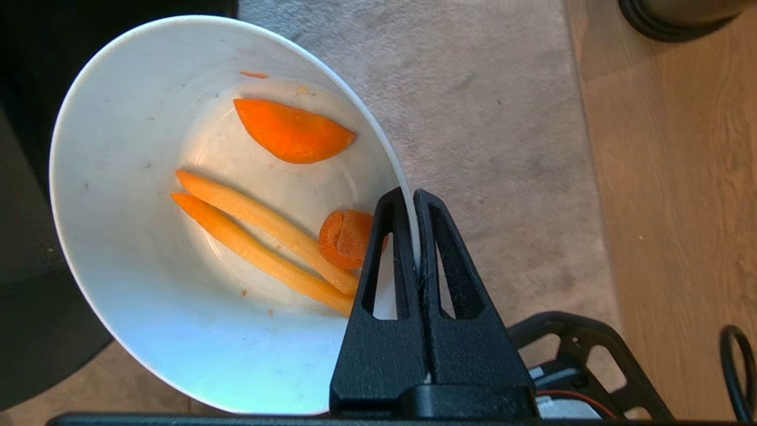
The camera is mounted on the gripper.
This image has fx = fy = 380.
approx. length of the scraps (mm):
40
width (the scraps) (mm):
20
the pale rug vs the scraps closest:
scraps
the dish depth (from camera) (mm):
144
